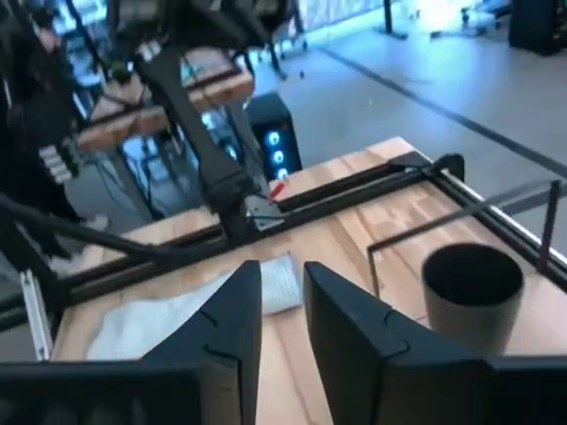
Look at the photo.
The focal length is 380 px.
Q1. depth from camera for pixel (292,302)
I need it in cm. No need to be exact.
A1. 56 cm

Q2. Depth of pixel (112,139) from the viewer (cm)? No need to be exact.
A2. 154 cm

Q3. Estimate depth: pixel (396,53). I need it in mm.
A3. 3995 mm

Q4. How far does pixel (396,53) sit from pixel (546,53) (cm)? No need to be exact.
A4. 131 cm

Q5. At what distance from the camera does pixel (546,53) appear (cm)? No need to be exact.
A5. 312 cm

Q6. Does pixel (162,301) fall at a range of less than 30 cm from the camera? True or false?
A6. false

